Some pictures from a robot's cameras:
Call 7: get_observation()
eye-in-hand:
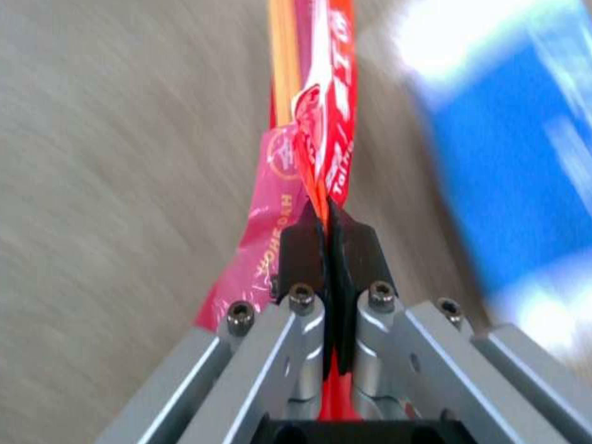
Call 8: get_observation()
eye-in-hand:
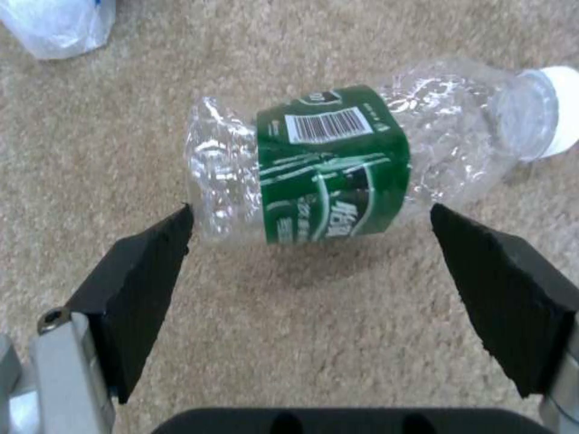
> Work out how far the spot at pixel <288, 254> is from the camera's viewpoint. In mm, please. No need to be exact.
about 178 millimetres
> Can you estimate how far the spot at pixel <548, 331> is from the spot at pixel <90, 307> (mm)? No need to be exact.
about 114 millimetres
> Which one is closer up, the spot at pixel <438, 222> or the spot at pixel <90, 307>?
the spot at pixel <90, 307>
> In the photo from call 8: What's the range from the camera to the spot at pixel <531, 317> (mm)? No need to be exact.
about 77 millimetres
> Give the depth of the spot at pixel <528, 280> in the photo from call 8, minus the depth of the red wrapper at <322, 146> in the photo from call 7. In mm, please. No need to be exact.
-60 millimetres
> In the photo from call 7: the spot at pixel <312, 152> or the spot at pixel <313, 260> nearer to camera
the spot at pixel <313, 260>
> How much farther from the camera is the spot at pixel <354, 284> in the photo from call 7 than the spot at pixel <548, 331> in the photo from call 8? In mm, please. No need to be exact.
26 millimetres
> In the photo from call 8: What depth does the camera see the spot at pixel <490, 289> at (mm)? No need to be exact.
about 92 millimetres
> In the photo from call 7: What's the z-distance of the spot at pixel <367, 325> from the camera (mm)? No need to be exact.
about 90 millimetres
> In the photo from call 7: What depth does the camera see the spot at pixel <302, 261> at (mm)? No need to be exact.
about 106 millimetres
